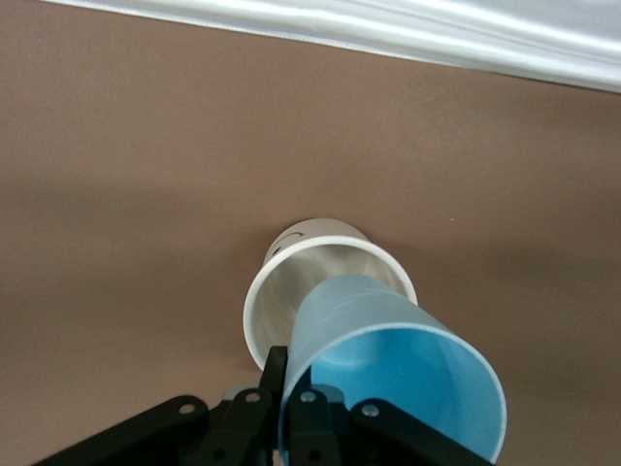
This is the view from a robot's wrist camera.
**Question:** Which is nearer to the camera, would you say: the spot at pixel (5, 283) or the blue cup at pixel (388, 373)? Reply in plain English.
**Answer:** The nearer one is the blue cup at pixel (388, 373).

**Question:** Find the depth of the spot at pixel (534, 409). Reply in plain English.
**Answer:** Approximately 31.7 centimeters.

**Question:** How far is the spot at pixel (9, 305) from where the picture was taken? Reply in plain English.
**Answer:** I'd estimate 27.8 centimeters.

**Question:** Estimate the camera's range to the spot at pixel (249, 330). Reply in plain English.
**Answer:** It's 20.4 centimeters away.

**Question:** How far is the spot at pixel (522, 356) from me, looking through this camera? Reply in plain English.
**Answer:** About 30.5 centimeters.

